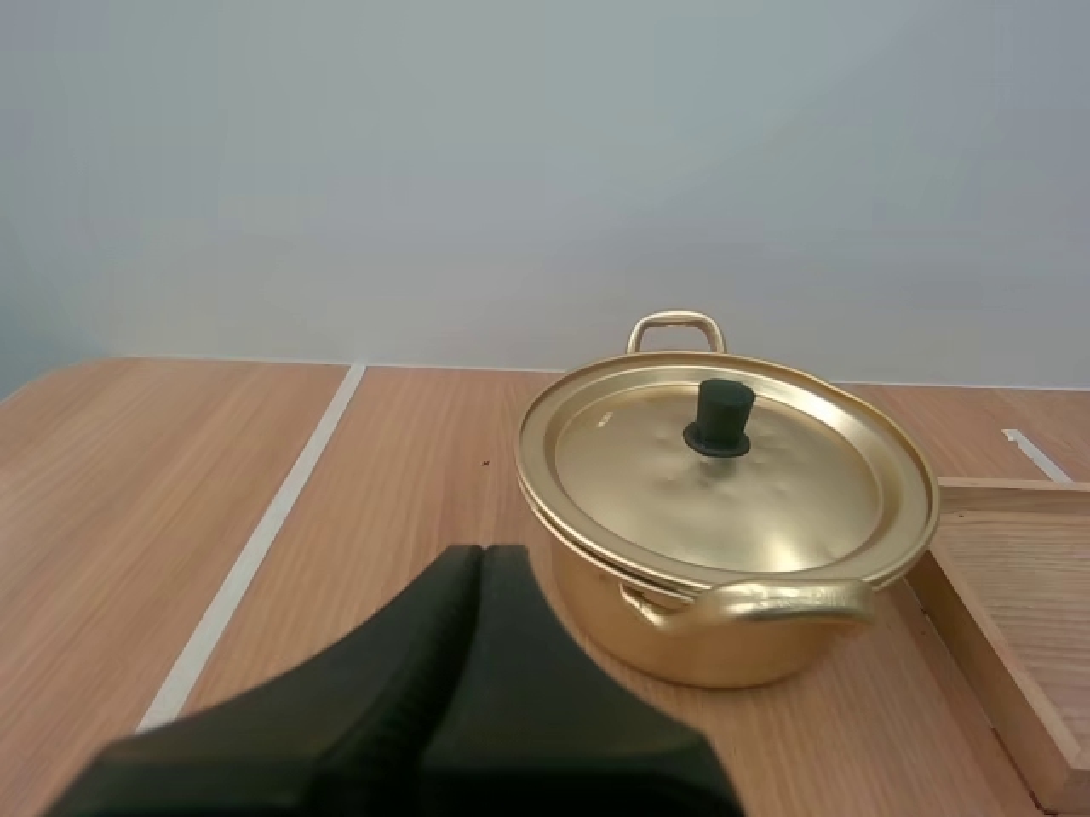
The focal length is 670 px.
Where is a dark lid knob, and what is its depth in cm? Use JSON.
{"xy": [724, 400], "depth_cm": 26.0}
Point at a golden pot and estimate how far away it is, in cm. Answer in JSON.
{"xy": [728, 502], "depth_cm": 24.6}
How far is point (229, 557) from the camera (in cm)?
31.4
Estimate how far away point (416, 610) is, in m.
0.091
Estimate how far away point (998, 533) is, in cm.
33.4
